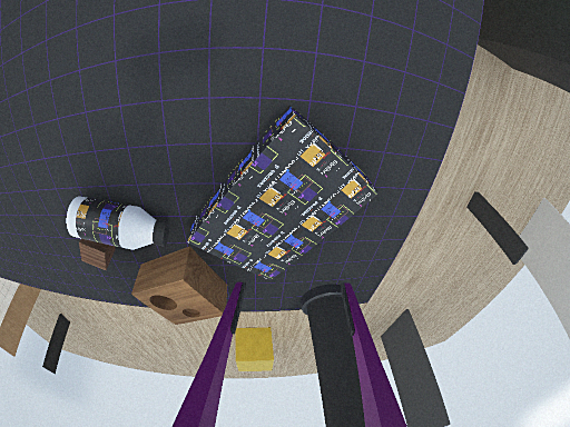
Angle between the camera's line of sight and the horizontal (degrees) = 50
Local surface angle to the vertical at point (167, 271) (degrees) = 0
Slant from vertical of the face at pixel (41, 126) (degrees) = 90
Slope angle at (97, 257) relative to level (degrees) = 1
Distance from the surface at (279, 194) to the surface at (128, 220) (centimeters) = 16.6
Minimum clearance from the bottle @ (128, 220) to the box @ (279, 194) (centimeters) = 2.8
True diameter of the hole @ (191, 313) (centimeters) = 2.8
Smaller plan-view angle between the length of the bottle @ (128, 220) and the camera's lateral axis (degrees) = 16
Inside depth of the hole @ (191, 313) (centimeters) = 0.8
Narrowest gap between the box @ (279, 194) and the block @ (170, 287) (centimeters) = 4.5
